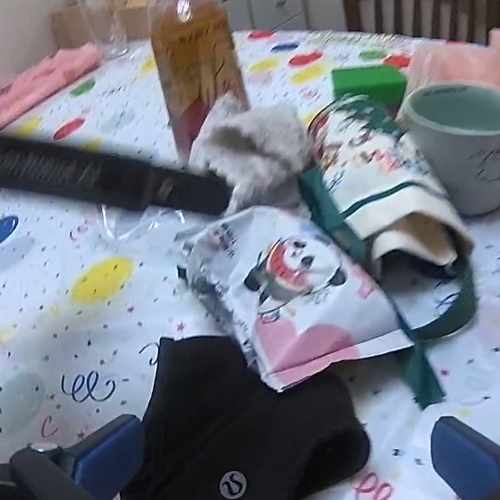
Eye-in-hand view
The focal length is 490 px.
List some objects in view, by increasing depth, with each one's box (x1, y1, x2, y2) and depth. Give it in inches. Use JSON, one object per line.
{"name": "white panda snack bag", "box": [182, 207, 412, 391], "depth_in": 9.5}
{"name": "floral fabric bag", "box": [300, 95, 477, 406], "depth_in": 11.2}
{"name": "gray cloth", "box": [189, 95, 311, 213], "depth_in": 12.7}
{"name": "green box", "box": [332, 64, 407, 107], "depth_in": 15.6}

